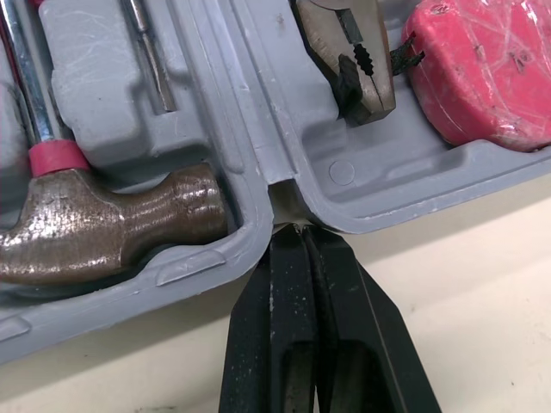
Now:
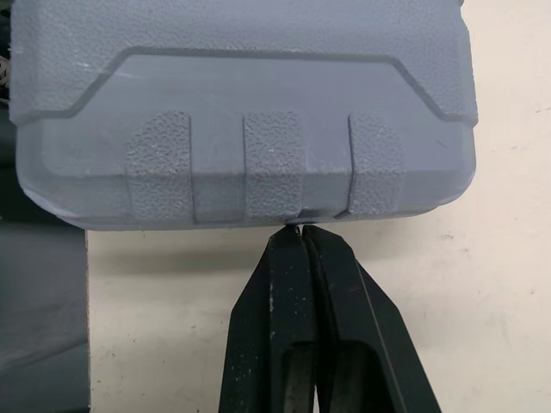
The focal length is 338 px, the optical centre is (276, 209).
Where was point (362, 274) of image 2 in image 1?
on the gripper
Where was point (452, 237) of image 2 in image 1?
hidden
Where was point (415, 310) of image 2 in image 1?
hidden
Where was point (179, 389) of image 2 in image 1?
out of view
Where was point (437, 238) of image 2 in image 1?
hidden
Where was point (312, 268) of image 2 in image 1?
on the gripper
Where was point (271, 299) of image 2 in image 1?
on the gripper
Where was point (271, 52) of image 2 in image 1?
out of view
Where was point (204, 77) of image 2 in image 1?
out of view
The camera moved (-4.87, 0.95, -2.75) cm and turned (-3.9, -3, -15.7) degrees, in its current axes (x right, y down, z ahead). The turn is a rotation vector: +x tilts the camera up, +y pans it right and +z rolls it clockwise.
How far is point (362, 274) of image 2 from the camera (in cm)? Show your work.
Same point in image 1: it moves with the camera, so can't triangulate
Estimated depth ≈ 7.0 cm
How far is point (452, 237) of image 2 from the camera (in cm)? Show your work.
Same point in image 1: hidden, so can't triangulate
Estimated depth ≈ 13.5 cm
